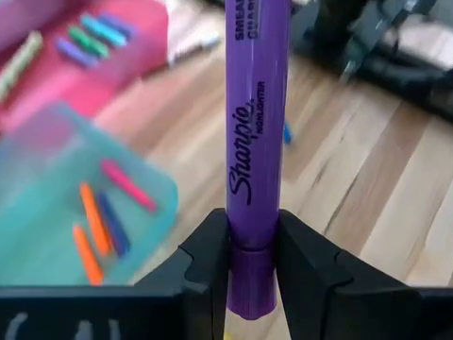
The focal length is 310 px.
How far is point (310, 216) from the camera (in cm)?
34.1
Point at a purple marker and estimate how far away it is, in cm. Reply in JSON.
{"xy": [255, 112], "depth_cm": 8.0}
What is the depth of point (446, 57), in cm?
45.4
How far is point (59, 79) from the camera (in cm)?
42.0
